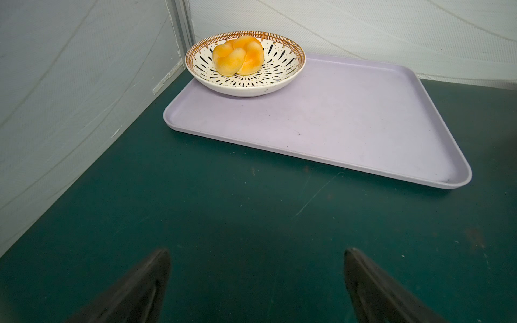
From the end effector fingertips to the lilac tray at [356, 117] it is 24.6 centimeters.
